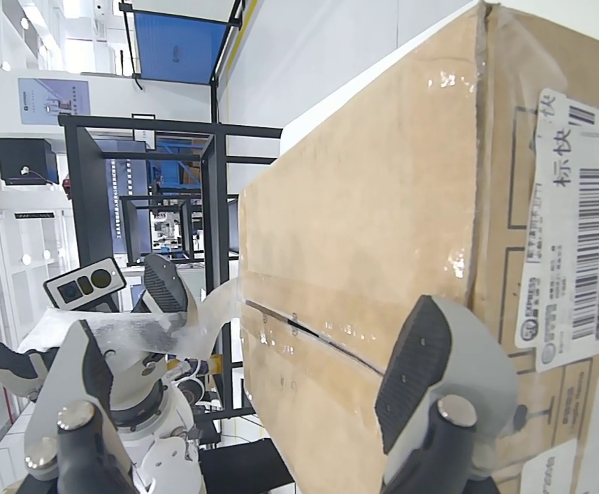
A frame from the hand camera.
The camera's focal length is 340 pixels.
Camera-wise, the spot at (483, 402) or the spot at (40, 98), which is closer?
It looks like the spot at (483, 402) is nearer.

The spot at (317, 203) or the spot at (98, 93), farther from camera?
The spot at (98, 93).

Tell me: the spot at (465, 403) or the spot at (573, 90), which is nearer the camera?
The spot at (465, 403), I think.

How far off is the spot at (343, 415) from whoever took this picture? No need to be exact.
The camera is 165 millimetres from the spot at (343, 415).

